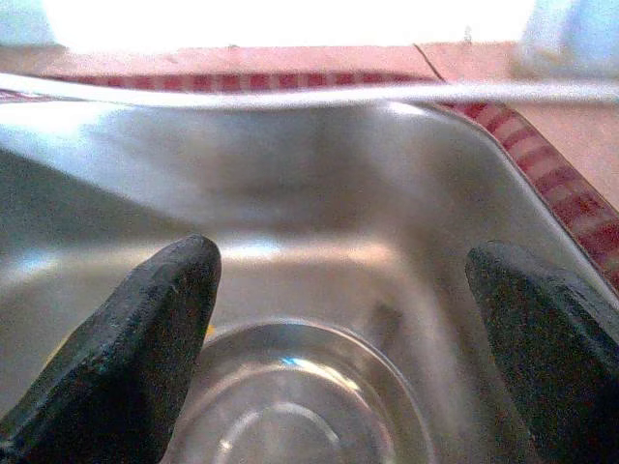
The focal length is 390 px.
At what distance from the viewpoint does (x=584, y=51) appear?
0.732 feet

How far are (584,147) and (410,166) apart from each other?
0.097 metres

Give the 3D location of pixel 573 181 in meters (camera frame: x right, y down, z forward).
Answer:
(0.122, -0.022, 0.174)

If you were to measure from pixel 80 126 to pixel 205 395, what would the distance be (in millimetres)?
193

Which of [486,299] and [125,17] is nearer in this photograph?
[486,299]

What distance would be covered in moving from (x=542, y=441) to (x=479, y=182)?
0.171 meters

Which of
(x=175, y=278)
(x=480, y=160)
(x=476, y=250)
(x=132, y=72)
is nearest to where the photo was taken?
(x=175, y=278)

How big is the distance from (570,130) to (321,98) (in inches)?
5.60

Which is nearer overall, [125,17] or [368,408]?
[368,408]

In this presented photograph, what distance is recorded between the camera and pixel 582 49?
222 millimetres

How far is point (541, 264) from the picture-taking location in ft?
0.261

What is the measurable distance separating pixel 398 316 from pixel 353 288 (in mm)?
42

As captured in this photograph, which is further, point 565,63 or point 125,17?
point 125,17

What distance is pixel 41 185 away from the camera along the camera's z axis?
0.277 metres

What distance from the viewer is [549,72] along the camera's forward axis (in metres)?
0.234

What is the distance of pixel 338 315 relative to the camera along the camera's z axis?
292 millimetres

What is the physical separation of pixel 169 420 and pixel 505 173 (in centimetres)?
19.3

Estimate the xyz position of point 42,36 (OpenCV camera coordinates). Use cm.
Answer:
(-20.8, -15.2, 30.3)

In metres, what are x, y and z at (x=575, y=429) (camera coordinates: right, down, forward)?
(0.044, 0.033, 0.062)

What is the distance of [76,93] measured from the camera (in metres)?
0.243

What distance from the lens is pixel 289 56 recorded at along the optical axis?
0.290 m

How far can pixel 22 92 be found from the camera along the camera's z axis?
24.4 centimetres

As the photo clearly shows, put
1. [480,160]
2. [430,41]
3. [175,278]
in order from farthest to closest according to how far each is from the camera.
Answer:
1. [430,41]
2. [480,160]
3. [175,278]
